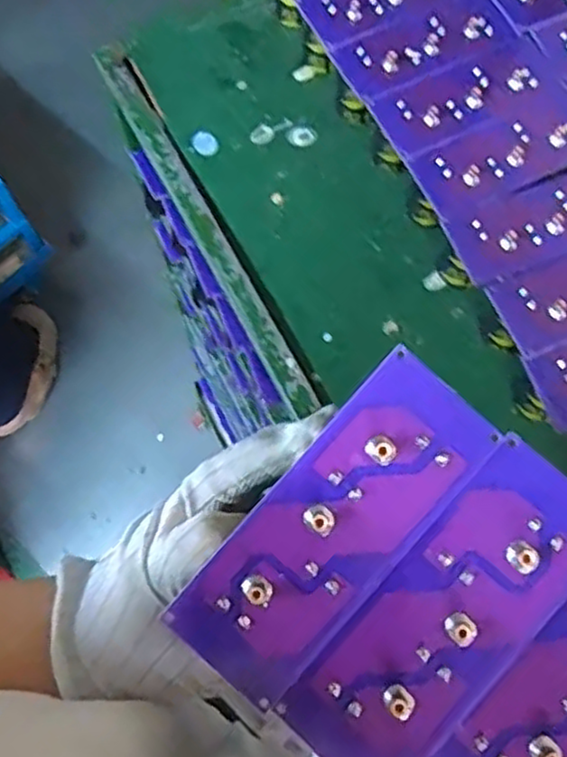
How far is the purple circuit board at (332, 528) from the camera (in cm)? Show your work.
Edges: (454, 390), (213, 668)
Real size ≈ 13.9 cm
Size in the image = sqrt((454 - 213)^2 + (668 - 390)^2) = 368 px
Focal length ≈ 710 px
Depth = focal length * real size / size in the image = 710 * 13.9 / 368 = 26.8 cm
